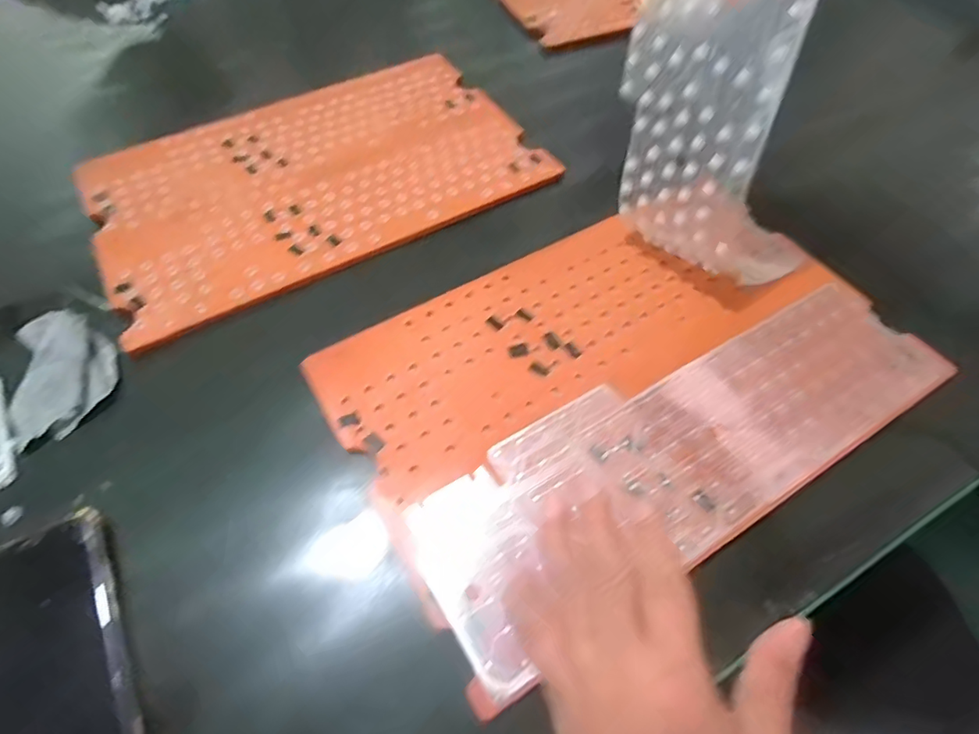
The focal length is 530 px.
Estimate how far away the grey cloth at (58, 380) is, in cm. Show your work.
Edge pixels: (59, 309), (59, 440)
True size ≈ 10.2 cm
Size in pixels = 440 - 309 = 131 px
Depth = focal length * true size / size in pixels = 530 * 10.2 / 131 = 41.3 cm
